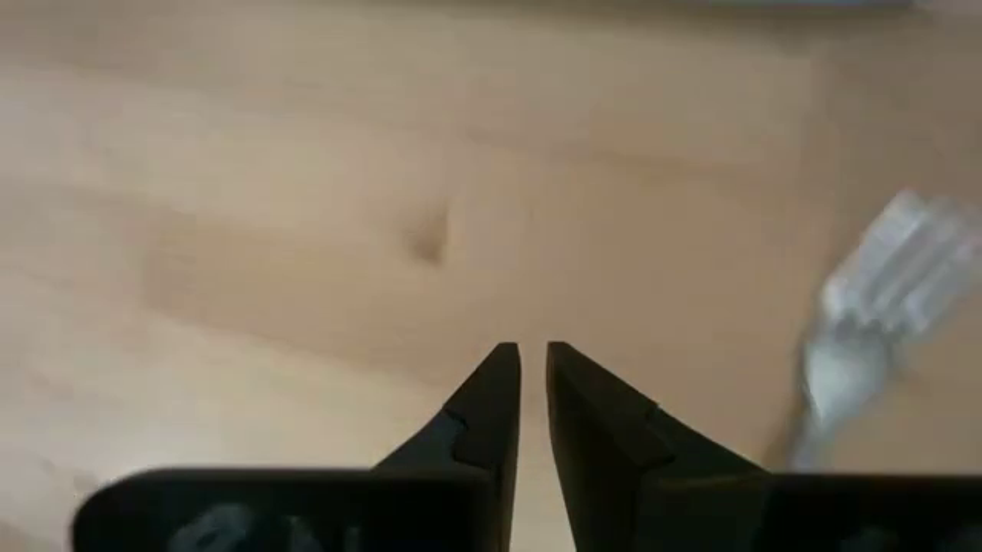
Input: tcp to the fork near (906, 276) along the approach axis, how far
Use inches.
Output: 1.3 inches
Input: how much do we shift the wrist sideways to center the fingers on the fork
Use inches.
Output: 4.2 inches right
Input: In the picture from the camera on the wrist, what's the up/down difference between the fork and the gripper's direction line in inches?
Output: 0.3 inches up
